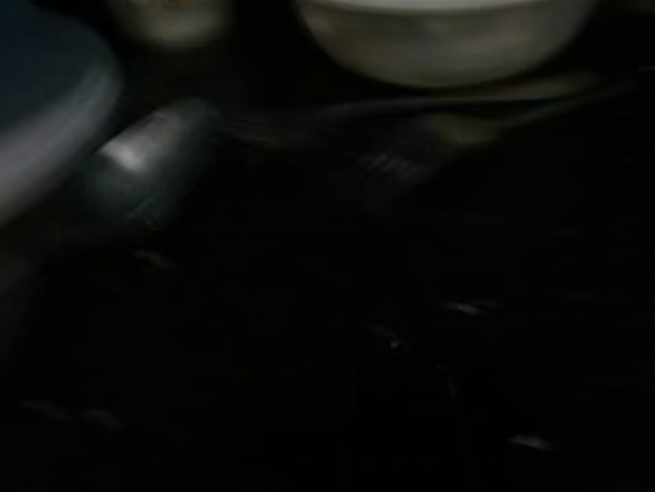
- pixel (380, 194) depth value: 203 mm
- 3D dist pixel (24, 218) to pixel (380, 194): 126 mm
- pixel (460, 94) → pixel (231, 225) length: 110 mm
- depth to pixel (138, 305): 178 mm
- pixel (34, 401) distance from viewpoint: 156 mm
- pixel (231, 225) depth from viewpoint: 201 mm
- foreground pick, pixel (460, 94) vs pixel (539, 243): Pixel (539, 243)
